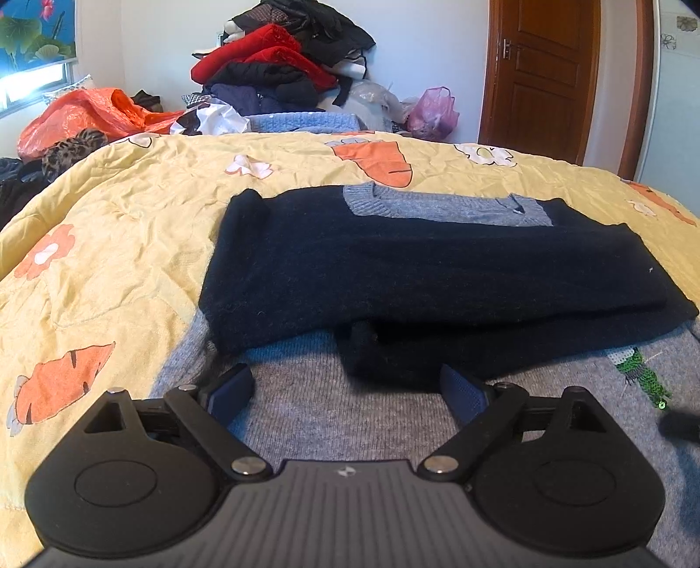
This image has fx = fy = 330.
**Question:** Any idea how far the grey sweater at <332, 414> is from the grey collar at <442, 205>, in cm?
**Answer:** 21.3

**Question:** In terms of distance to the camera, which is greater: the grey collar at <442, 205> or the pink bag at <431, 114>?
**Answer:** pink bag

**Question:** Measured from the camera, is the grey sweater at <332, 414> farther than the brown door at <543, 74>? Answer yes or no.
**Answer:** no

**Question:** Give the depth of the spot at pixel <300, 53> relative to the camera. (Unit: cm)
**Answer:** 123.3

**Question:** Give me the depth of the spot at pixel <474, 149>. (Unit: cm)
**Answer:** 44.6

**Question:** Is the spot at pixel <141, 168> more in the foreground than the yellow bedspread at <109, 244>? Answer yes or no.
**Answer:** no

